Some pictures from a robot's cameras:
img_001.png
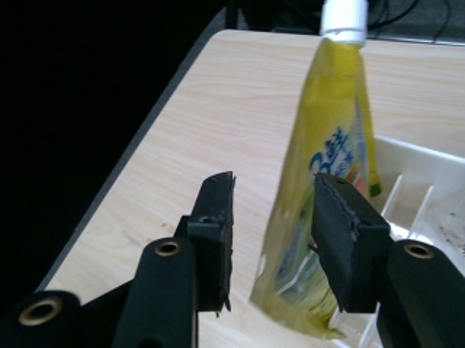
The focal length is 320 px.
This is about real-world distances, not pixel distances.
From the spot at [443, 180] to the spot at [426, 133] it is 110 mm.
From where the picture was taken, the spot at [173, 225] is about 380 mm away.
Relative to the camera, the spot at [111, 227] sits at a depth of 420 mm.
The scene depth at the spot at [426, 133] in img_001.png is 305 mm.
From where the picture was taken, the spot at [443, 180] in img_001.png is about 215 mm away.
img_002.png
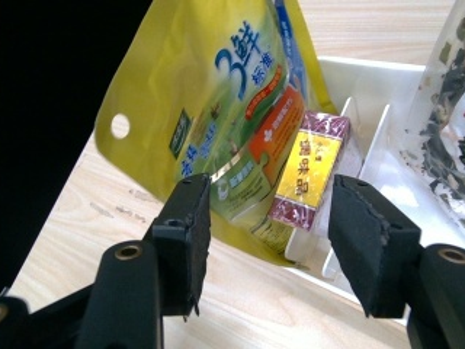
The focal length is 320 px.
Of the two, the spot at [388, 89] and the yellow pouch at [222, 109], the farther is the spot at [388, 89].
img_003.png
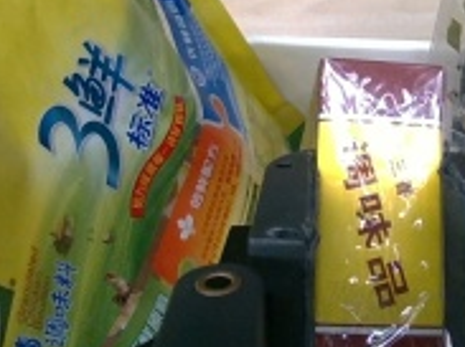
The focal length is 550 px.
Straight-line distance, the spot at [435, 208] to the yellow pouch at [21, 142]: 78 mm.
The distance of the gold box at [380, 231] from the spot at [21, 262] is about 67 mm.
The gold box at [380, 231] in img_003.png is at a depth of 98 mm.
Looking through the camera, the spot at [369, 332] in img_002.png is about 226 mm away.
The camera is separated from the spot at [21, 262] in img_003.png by 111 mm.
